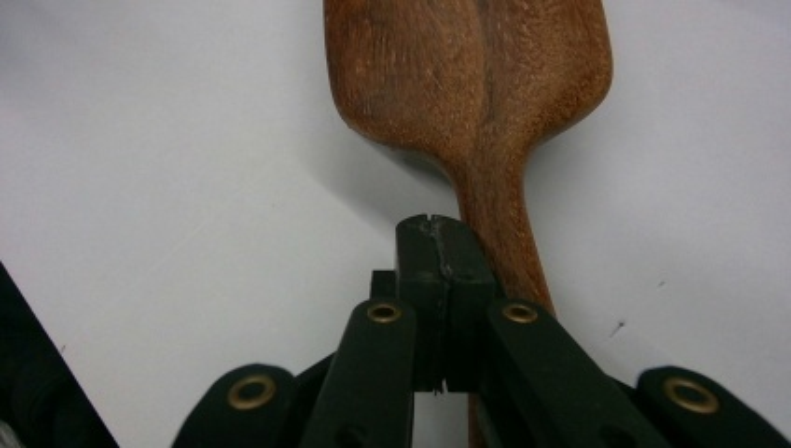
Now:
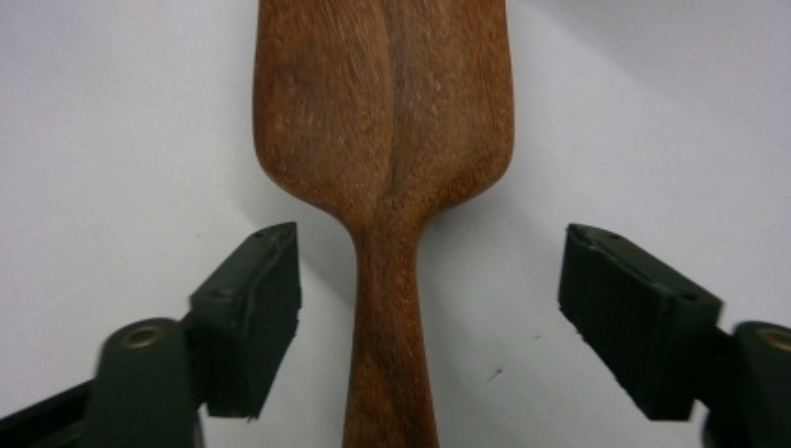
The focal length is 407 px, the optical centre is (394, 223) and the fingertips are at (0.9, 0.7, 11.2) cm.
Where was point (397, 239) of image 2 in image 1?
[503, 168]
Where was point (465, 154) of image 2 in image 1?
[565, 71]
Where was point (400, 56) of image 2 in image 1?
out of view
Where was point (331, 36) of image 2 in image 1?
out of view
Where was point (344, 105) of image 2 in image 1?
[427, 36]
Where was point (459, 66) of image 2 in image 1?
out of view
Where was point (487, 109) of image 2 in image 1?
[581, 24]
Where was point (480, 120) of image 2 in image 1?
[575, 36]
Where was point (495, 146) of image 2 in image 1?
[595, 62]
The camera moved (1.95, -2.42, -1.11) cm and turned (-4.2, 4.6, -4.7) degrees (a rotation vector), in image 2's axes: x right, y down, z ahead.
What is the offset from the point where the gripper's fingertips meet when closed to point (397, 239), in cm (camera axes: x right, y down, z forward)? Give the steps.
Same point in image 1: (503, 168)
Lens distortion: small
Without the rotation = (503, 168) rotated by (4.2, -4.6, 4.7) degrees = (475, 146)
Parallax in y = 146 - 239 = -93 px
Pixels from centre = 146 - 223 = -77 px
Depth = (focal length * move down - pixels from centre * move ahead) / parallax = (407 * (-2.42) - (-77) * (-1.11)) / (-93) = (-984.94 - 85.47) / (-93) = -1070.41 / (-93) = 11.5 cm
Right of the camera = (x - centre x) * depth / focal length = (397 - 394) * 11.5 / 407 = 0.1 cm
Down from the camera = (y - centre y) * depth / focal length = (239 - 223) * 11.5 / 407 = 0.5 cm
From the fingertips = (right, down, depth) - fingertips = (0.1, 0.5, 11.5) - (0.9, 0.7, 11.2) = (-0.8, -0.2, 0.3) cm
Would the fingertips close on that exact spot? yes
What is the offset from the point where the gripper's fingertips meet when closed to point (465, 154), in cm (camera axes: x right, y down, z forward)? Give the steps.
Same point in image 1: (565, 71)
Lens distortion: small
Without the rotation = (565, 71) rotated by (4.2, -4.6, 4.7) degrees = (545, 55)
Parallax in y = 55 - 154 = -99 px
Pixels from centre = 55 - 223 = -168 px
Depth = (focal length * move down - pixels from centre * move ahead) / parallax = (407 * (-2.42) - (-168) * (-1.11)) / (-99) = (-984.94 - 186.48) / (-99) = -1171.42 / (-99) = 11.8 cm
Right of the camera = (x - centre x) * depth / focal length = (465 - 394) * 11.8 / 407 = 2.1 cm
Down from the camera = (y - centre y) * depth / focal length = (154 - 223) * 11.8 / 407 = -2.0 cm
From the fingertips = (right, down, depth) - fingertips = (2.1, -2.0, 11.8) - (0.9, 0.7, 11.2) = (1.2, -2.7, 0.6) cm
Would the fingertips close on that exact spot? no
